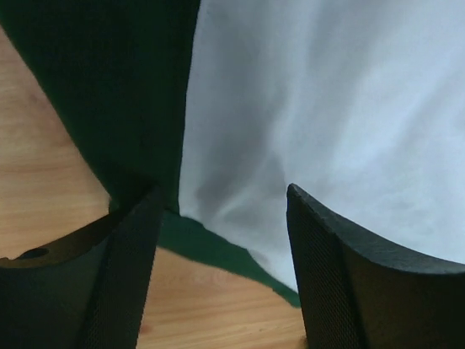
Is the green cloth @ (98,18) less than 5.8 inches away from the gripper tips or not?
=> Yes.
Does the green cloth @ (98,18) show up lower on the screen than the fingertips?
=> No.
